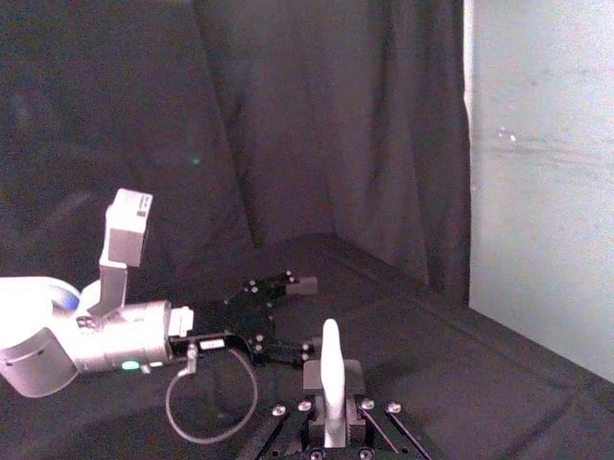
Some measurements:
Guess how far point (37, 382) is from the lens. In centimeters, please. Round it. 32 cm
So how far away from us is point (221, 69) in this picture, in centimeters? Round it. 71 cm
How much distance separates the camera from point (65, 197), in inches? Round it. 27 in
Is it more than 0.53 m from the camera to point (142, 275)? yes
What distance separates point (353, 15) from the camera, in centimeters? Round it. 73 cm
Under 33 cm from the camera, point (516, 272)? no
